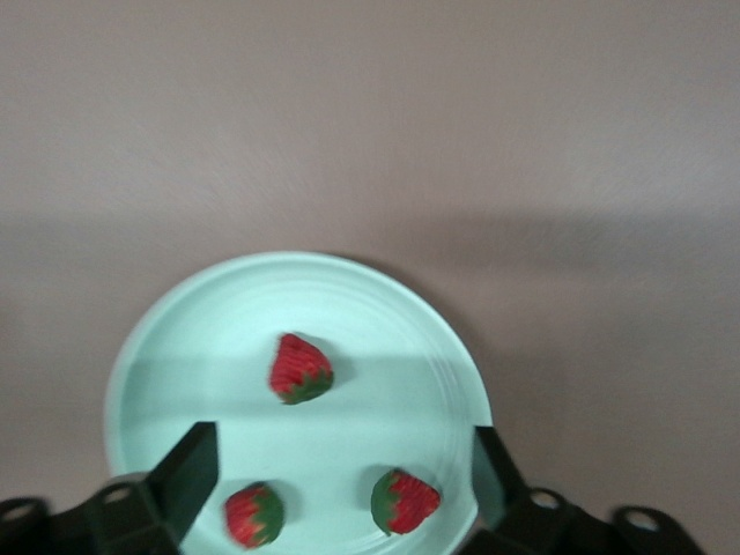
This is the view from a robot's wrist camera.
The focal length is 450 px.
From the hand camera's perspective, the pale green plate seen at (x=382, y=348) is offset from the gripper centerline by 2.0 cm up.
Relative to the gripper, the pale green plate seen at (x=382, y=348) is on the right.
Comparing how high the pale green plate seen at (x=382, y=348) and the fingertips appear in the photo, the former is higher.
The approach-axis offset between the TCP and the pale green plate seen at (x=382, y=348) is 7.7 cm.
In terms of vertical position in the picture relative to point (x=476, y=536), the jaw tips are further up.
